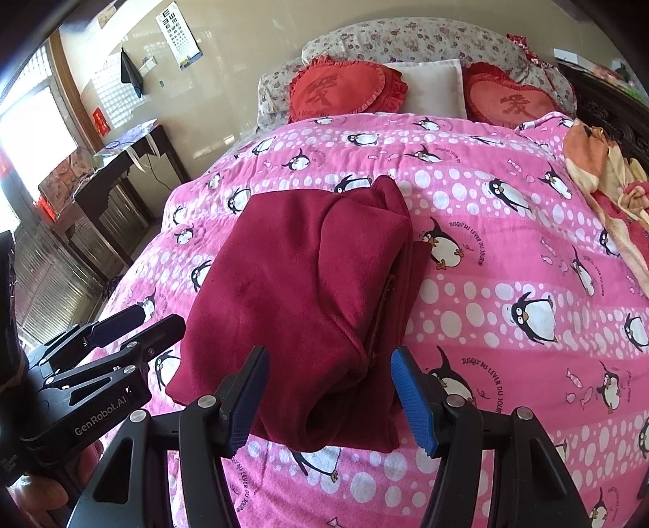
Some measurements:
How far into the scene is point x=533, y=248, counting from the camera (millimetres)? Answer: Approximately 184 millimetres
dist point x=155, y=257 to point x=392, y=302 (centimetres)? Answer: Approximately 38.9 centimetres
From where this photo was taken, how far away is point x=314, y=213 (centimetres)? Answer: Approximately 22.0 centimetres
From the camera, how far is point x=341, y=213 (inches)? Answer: Approximately 8.2 inches
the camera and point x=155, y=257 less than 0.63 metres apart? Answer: Yep
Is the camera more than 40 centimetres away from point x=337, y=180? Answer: Nope
